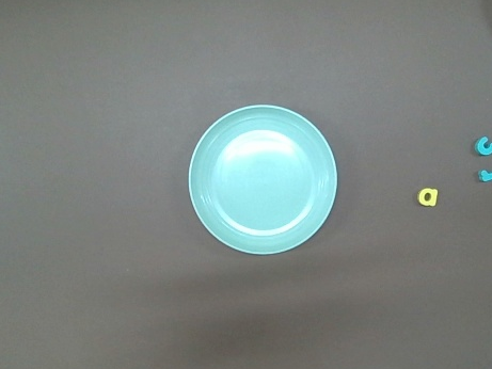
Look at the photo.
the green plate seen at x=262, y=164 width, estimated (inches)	7.8
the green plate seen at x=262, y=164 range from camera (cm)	56.7
